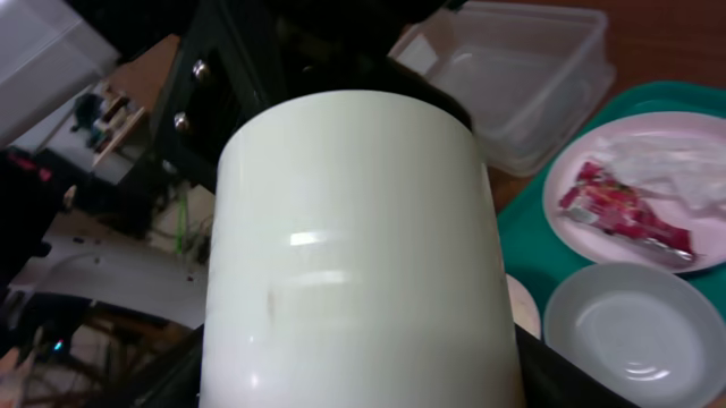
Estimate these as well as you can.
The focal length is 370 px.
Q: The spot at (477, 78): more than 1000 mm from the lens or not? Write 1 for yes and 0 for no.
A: 0
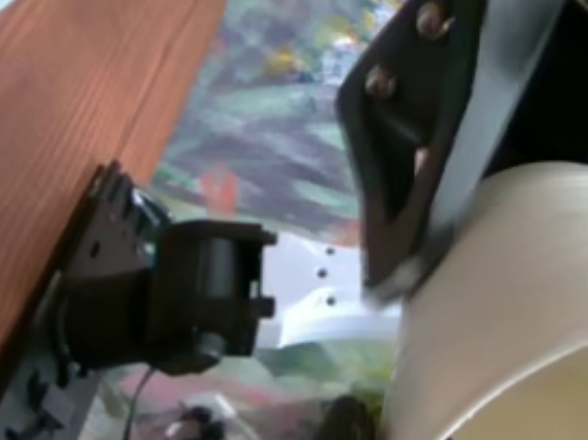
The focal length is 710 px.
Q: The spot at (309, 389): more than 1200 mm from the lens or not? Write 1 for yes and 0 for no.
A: 1
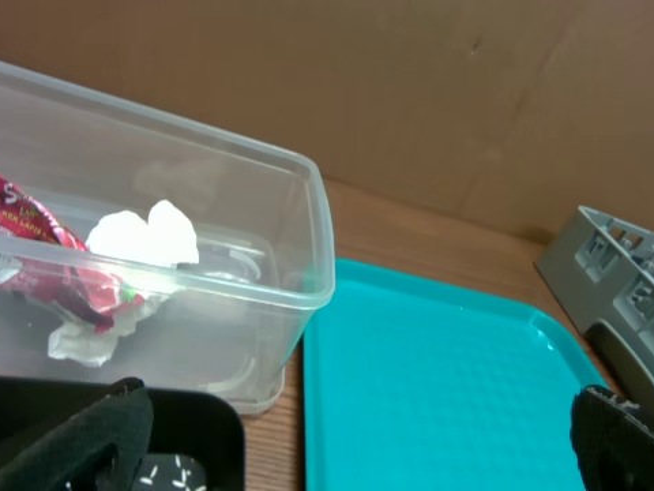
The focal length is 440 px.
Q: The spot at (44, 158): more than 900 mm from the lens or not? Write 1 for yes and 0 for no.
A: 0
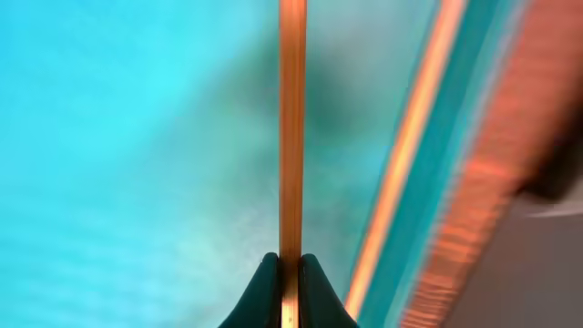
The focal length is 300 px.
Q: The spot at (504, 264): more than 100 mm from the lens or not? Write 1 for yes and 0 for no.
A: 1
